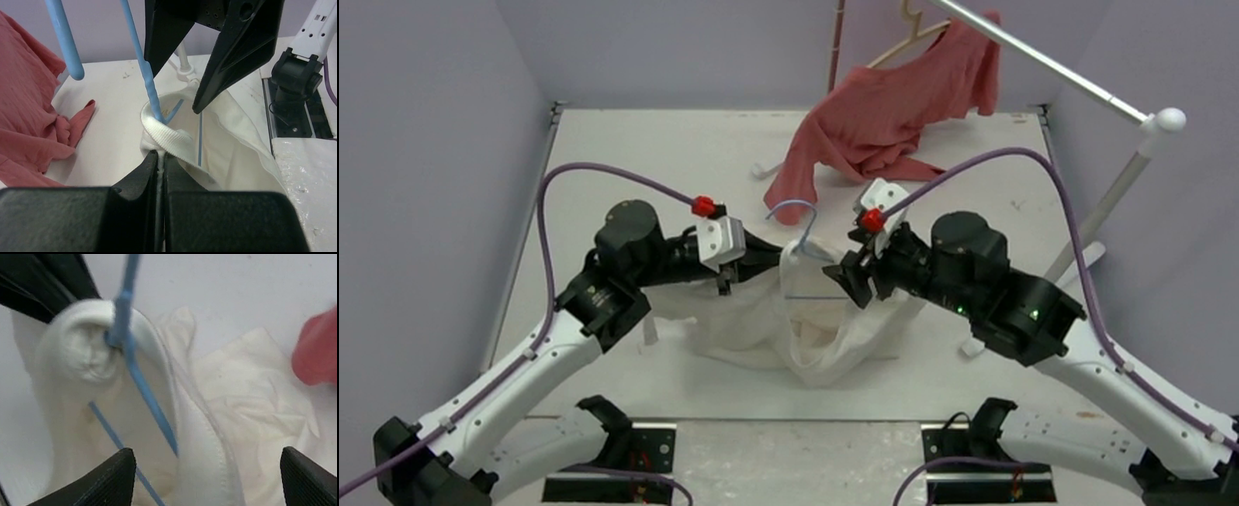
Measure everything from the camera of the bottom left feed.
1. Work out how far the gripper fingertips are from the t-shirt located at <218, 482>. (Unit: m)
0.015 meters
